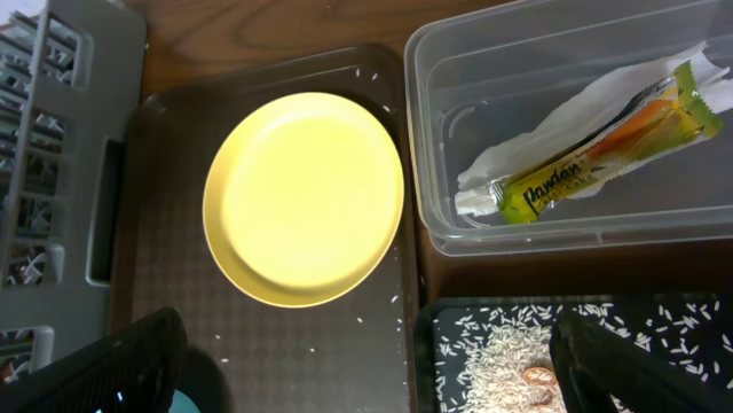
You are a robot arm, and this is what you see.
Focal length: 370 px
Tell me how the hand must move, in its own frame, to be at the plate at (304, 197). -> Left 54 millimeters, down 61 millimeters, forward 233 millimeters
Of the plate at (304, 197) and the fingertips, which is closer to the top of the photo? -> The plate at (304, 197)
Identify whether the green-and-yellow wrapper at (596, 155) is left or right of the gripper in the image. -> Right
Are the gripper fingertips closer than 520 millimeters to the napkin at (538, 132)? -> Yes
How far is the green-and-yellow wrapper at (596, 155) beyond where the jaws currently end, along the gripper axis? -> 155 millimeters
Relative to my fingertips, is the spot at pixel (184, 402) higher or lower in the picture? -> Lower
